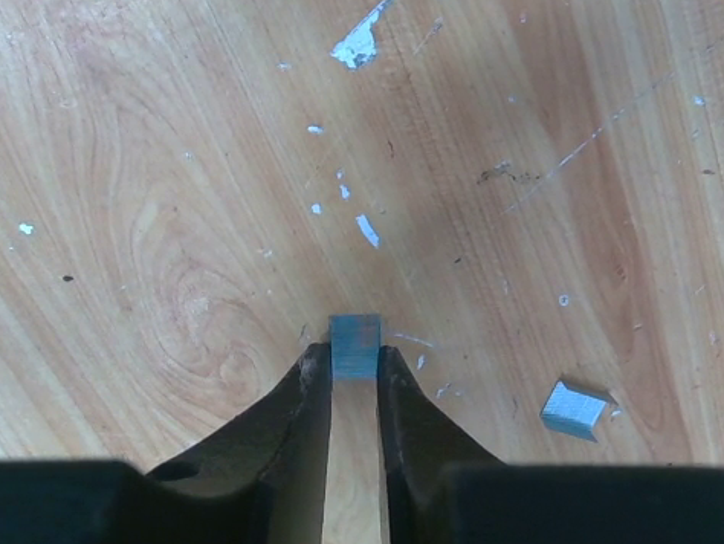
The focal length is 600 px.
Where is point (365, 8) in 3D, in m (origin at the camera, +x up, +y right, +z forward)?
(0.056, 0.001, 0.127)

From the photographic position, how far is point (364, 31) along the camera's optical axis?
5.05 inches

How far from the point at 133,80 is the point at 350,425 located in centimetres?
10.0

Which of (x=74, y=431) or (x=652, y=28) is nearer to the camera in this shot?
(x=652, y=28)

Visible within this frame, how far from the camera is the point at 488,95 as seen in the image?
13.4cm

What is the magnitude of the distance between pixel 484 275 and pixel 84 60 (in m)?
0.103

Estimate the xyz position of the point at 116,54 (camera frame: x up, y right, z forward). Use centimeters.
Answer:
(4.6, -5.2, 12.7)

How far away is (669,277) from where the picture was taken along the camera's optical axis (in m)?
0.152

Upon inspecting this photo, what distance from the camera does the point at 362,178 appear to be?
0.139 metres

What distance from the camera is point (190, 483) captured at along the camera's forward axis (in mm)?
68

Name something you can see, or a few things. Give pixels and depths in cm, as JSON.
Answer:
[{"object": "short staple strip", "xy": [355, 336], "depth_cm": 15.1}]

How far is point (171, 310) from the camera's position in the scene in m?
0.147

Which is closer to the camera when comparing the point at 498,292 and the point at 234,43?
the point at 234,43

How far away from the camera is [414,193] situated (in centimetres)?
14.1

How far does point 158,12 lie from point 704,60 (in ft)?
0.400

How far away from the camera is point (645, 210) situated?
0.145 m

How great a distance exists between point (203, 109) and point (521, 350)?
9.8 centimetres

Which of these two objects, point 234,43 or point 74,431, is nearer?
point 234,43
